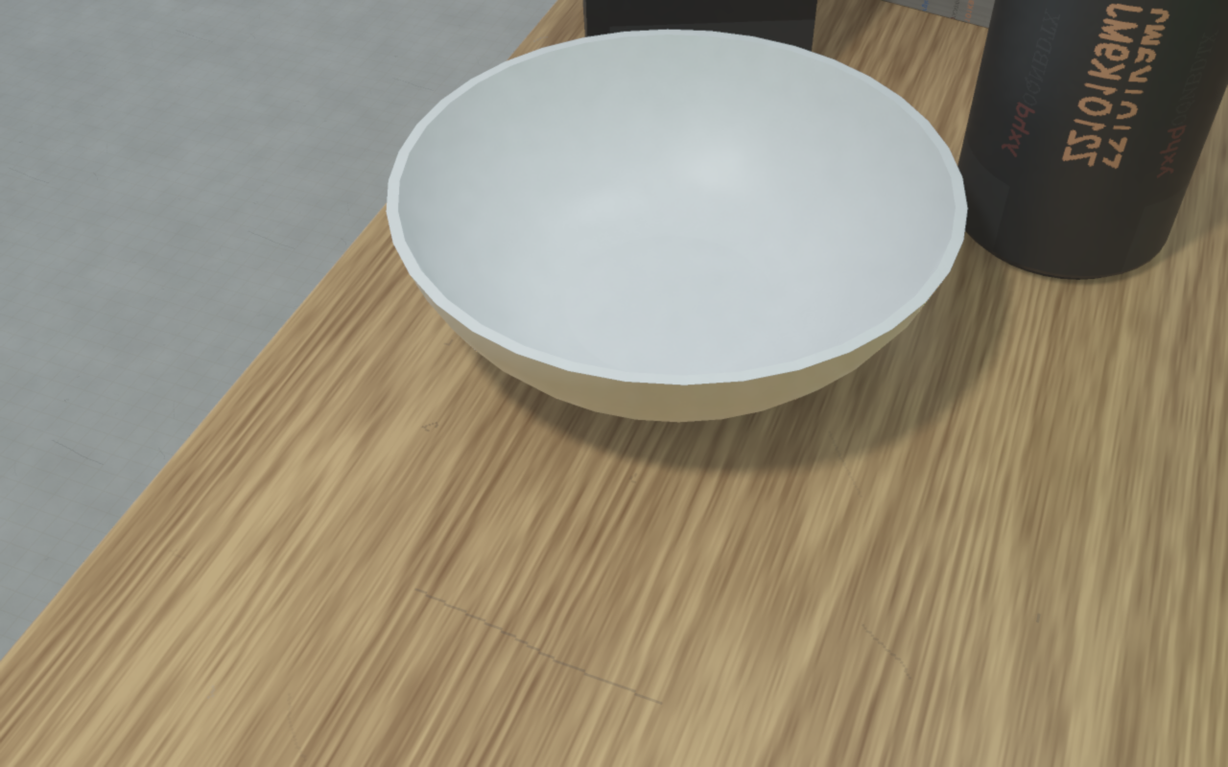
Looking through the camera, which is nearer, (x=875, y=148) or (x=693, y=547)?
(x=693, y=547)

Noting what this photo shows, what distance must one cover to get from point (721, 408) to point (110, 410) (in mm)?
1027

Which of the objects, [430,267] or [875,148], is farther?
[875,148]

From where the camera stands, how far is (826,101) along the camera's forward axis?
37.8 centimetres

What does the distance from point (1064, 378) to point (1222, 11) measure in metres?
0.10

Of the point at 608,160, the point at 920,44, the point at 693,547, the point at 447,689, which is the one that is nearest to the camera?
the point at 447,689

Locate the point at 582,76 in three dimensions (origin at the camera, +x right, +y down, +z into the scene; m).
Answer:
(-0.010, -0.094, 0.388)

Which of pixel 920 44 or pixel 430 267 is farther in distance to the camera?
pixel 920 44

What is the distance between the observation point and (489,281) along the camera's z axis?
0.36 metres

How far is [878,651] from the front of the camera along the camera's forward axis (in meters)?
0.29

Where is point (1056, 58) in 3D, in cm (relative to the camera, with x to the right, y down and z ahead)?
(11.6, -8.5, 33.1)

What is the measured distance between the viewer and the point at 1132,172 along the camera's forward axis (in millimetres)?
346

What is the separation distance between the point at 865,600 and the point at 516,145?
173 mm

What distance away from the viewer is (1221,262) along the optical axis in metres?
0.38

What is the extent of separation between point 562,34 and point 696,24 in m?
0.07

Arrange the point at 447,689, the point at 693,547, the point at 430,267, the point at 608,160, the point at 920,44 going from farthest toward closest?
1. the point at 920,44
2. the point at 608,160
3. the point at 430,267
4. the point at 693,547
5. the point at 447,689

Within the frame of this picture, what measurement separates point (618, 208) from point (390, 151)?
1.14 metres

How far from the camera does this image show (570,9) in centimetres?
49.3

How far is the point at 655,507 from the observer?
0.32m

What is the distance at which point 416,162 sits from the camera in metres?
0.35

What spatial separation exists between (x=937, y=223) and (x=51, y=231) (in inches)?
49.92

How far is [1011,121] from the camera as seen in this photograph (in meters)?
0.35

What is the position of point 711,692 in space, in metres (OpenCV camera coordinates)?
(0.022, 0.069, 0.283)
